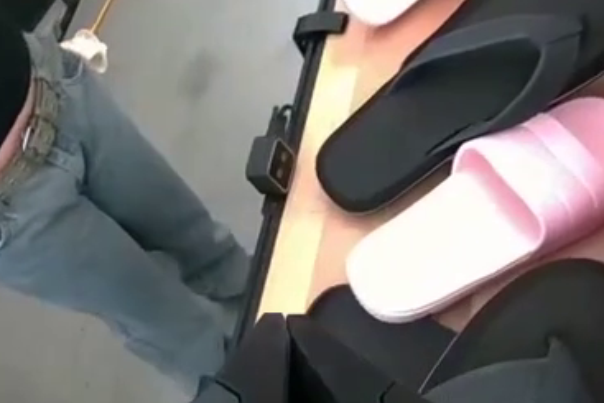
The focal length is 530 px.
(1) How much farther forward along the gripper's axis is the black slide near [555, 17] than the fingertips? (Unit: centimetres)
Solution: 32.5cm
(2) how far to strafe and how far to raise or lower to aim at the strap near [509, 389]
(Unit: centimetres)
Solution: Right: 14.1cm and down: 12.0cm
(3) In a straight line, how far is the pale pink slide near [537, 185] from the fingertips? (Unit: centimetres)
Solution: 35.0cm
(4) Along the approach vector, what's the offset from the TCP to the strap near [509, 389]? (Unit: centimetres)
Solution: 14.5cm
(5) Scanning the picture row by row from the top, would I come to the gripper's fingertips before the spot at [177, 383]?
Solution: Yes
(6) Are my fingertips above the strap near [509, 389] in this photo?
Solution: Yes
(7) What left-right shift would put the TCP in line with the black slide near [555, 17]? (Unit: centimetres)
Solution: Right: 22.8cm
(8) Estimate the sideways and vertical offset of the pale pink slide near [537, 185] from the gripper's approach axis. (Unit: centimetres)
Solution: Right: 21.1cm and down: 4.0cm
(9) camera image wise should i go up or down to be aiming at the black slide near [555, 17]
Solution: Up
